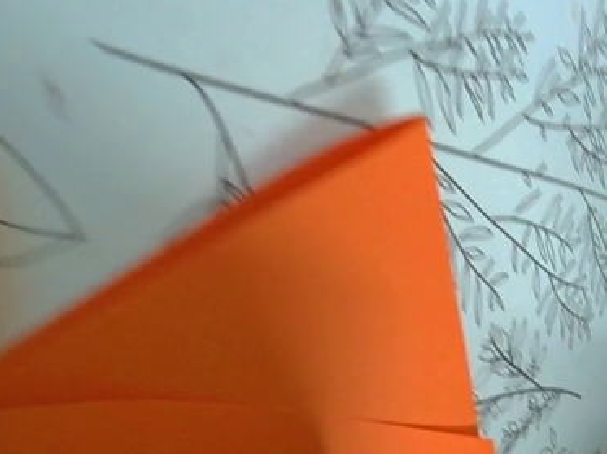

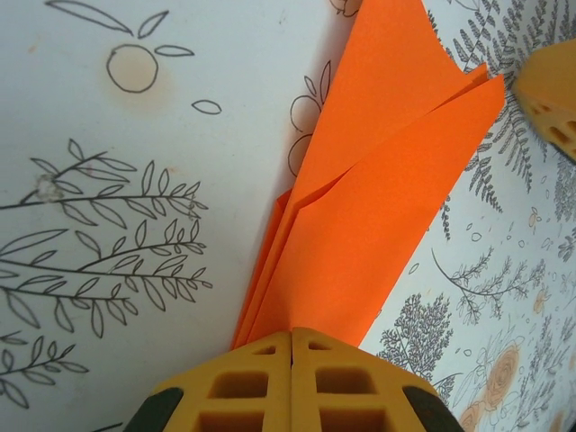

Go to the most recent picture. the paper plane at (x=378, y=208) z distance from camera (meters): 0.101
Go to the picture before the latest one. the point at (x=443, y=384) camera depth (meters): 0.105
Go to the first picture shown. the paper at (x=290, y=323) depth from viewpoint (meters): 0.082
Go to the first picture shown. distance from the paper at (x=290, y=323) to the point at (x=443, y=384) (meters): 0.037
